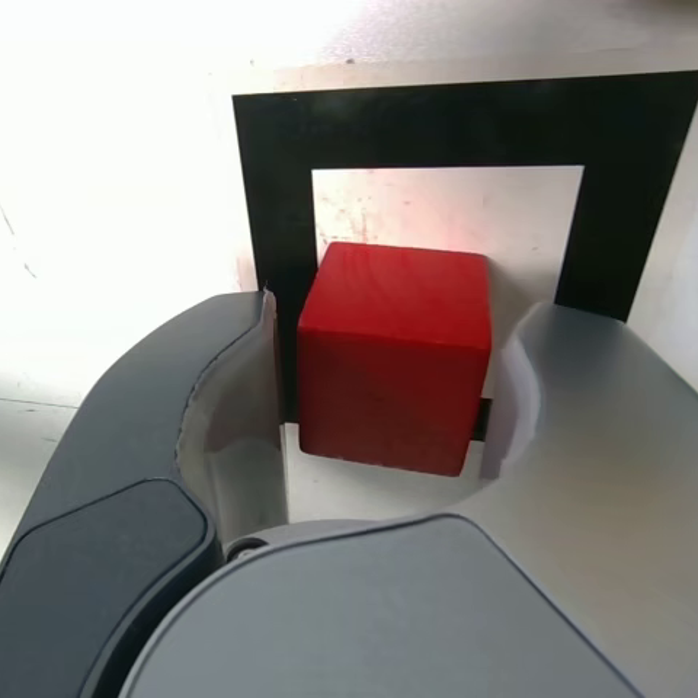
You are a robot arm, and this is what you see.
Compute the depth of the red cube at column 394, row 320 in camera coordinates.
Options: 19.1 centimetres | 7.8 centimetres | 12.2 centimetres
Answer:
12.2 centimetres
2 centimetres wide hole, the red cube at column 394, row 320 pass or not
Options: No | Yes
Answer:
No
